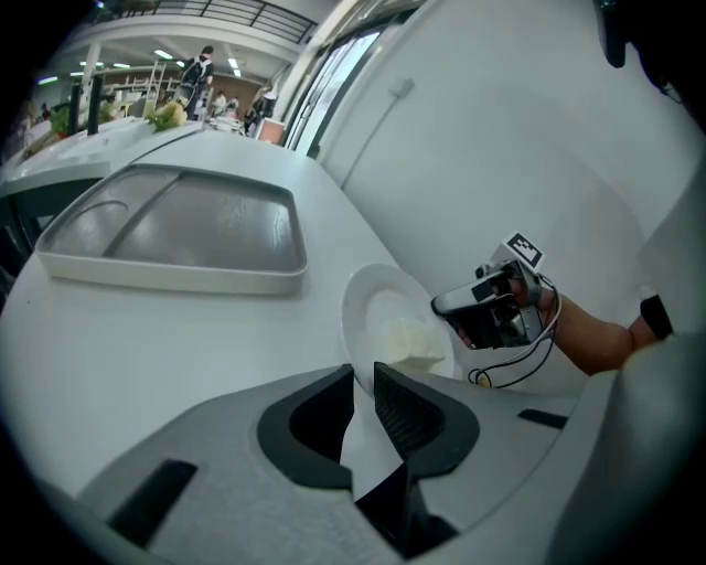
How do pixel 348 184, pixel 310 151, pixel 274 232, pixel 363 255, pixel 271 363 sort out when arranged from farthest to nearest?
pixel 310 151 > pixel 348 184 > pixel 363 255 > pixel 274 232 > pixel 271 363

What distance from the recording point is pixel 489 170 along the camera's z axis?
0.311 meters

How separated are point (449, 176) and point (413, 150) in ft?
0.569

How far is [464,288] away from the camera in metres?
0.177

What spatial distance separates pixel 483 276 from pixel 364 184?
58.4cm

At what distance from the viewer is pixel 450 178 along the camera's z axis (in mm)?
390

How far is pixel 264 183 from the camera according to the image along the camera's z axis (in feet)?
0.802

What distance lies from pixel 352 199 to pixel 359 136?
1.051 ft

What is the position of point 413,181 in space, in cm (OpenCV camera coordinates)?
(18.5, -32.0, 47.6)

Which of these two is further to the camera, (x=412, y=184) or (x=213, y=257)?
(x=412, y=184)

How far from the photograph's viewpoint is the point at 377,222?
1.937ft

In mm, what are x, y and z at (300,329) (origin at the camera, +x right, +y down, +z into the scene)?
(-53, 47, 152)

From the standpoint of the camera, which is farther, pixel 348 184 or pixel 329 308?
pixel 348 184

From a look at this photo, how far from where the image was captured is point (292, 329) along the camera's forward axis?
0.148 meters

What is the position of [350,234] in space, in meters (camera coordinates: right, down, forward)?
(-0.011, -0.098, 0.345)

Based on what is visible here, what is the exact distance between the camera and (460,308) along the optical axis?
174 millimetres

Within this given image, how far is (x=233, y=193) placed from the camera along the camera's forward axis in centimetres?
21.2

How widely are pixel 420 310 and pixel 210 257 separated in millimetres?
232

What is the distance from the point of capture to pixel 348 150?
2.261 feet

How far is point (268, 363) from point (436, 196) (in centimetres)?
53.5

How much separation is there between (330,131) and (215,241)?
1.045 meters

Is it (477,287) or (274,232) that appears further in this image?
(274,232)

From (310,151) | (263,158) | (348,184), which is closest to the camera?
(263,158)
